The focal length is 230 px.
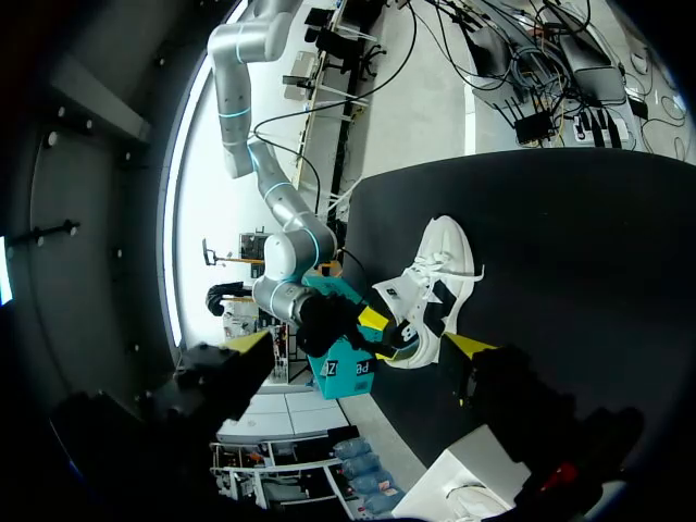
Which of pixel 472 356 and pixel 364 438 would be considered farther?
pixel 364 438

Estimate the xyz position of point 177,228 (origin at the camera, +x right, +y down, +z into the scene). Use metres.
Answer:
(-2.486, -0.374, 2.525)

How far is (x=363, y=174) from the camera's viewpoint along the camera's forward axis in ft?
8.640

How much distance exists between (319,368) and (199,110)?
3.593m

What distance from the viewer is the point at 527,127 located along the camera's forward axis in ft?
2.229

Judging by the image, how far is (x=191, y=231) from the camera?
2.623 meters

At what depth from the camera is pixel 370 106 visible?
2.516 metres

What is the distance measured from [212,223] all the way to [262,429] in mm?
2878

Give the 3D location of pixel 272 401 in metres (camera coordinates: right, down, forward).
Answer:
(-1.200, 2.165, 2.728)

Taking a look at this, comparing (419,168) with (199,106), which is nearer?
(419,168)

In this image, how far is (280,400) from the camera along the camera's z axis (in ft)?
9.151

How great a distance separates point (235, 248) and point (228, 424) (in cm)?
250.5

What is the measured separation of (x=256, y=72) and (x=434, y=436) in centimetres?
416.8

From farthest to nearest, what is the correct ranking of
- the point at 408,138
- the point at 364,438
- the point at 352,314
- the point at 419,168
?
the point at 364,438
the point at 408,138
the point at 419,168
the point at 352,314

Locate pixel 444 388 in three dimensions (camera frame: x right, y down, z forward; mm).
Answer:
(184, 271, 382)

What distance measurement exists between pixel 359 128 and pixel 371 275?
9.103 feet

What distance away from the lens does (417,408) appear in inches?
17.53

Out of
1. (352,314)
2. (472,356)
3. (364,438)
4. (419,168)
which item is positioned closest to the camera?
(472,356)

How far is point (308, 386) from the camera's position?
3107 mm

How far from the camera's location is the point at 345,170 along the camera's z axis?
320.7cm

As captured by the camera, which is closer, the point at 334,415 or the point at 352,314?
the point at 352,314

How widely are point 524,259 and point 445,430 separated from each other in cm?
37.5

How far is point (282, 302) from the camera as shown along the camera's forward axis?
0.462 m
